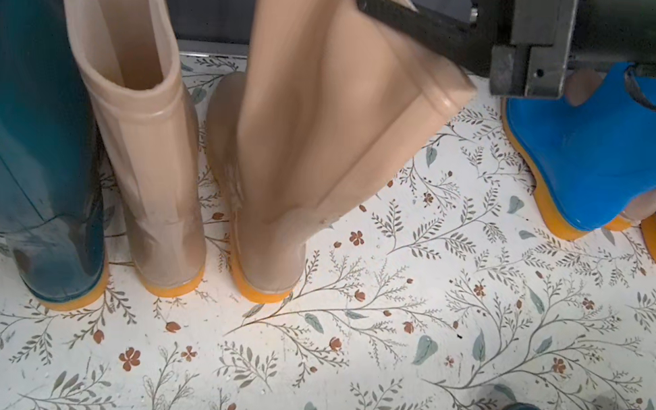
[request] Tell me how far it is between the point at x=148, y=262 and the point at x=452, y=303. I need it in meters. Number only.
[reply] 0.296
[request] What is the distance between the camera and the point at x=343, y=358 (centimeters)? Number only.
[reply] 40.7
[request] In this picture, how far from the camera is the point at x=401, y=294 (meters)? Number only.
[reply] 0.454
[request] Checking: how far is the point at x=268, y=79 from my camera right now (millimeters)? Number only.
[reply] 302
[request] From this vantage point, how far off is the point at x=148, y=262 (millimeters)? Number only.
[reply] 340
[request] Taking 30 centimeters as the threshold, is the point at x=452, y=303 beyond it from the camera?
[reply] Yes
